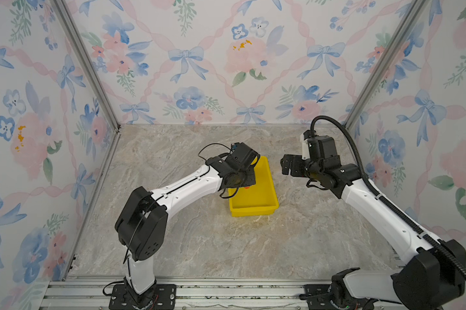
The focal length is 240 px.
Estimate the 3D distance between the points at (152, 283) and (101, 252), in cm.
29.9
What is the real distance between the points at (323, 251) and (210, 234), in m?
0.402
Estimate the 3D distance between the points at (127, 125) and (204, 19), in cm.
65.2
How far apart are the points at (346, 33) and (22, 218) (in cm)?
121.1
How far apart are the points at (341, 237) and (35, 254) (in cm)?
100.2
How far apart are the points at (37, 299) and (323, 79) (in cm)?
131.2
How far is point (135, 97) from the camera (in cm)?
113.2
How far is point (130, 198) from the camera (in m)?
0.496
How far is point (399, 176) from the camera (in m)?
0.913
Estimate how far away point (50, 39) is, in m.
0.788
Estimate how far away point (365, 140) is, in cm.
111.6
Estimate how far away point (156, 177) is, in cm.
103.7
